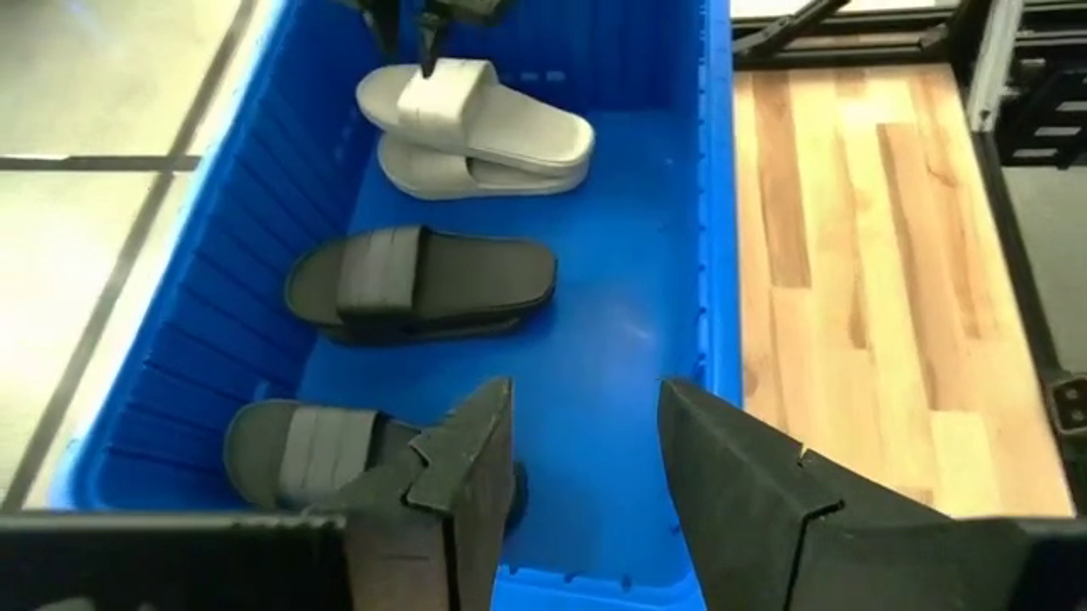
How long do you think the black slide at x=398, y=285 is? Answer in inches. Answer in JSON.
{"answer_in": 10.0}
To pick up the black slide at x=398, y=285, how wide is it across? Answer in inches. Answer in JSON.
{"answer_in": 4.4}
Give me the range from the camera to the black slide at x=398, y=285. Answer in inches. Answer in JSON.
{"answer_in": 19.4}
